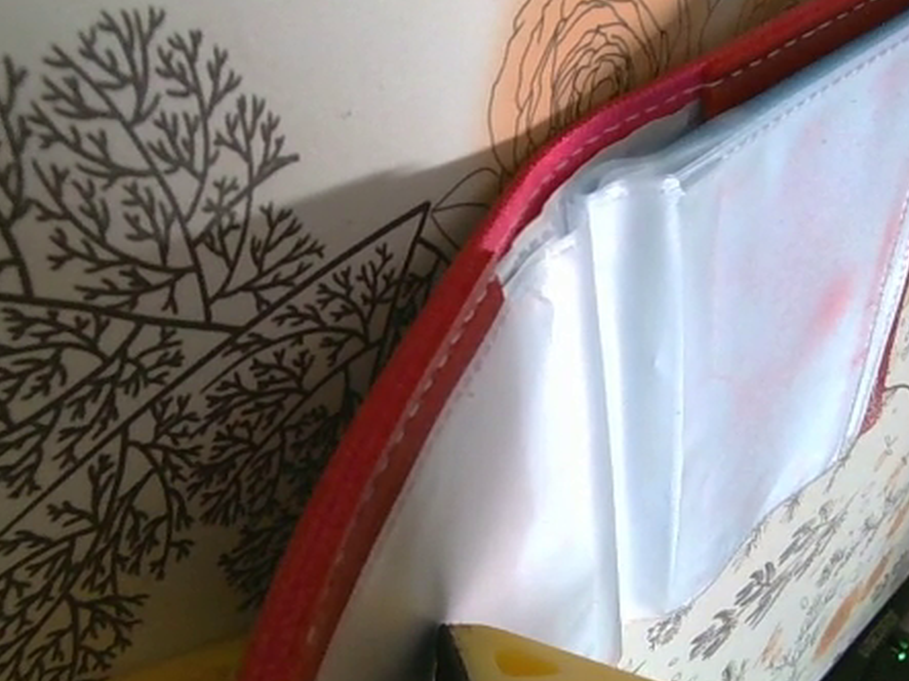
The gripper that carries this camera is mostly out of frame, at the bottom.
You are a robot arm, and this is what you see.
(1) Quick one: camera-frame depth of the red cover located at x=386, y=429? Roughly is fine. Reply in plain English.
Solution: 7 cm or so.
